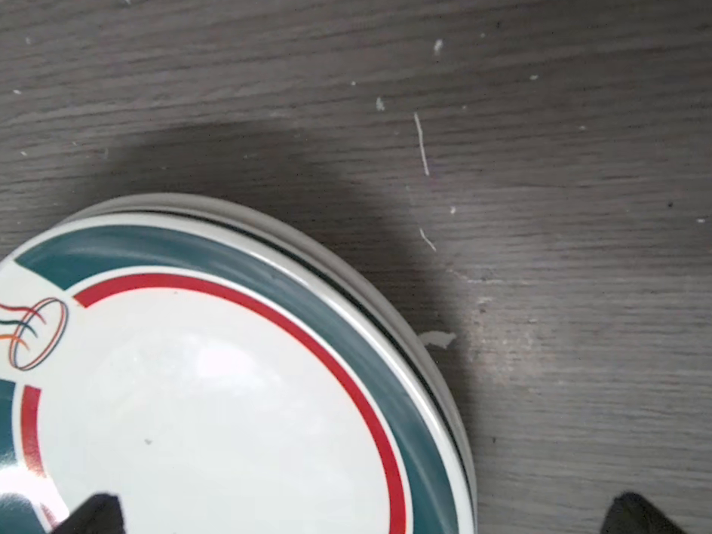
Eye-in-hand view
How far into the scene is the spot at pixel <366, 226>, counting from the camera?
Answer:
15.2 cm, roughly.
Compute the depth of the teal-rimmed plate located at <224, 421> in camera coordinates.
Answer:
Around 16.2 cm.
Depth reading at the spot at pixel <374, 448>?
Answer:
It's roughly 14.4 cm from the lens.
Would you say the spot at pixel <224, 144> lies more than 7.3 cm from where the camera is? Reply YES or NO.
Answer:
YES
